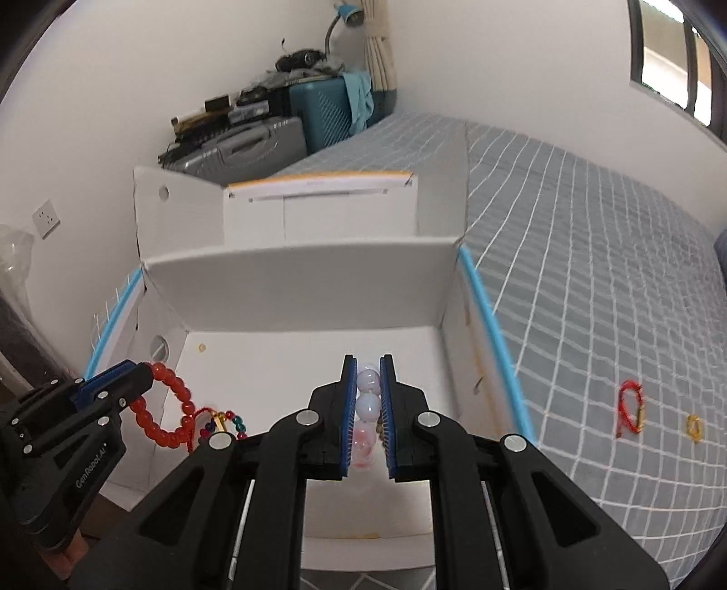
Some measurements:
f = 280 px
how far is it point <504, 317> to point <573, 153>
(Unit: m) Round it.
0.92 m
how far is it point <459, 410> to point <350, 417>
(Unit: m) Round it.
0.20 m
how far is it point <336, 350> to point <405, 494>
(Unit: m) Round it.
0.17 m
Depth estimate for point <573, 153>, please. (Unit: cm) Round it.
75 cm
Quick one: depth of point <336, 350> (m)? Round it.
0.30 m
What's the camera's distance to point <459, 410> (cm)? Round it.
24 cm
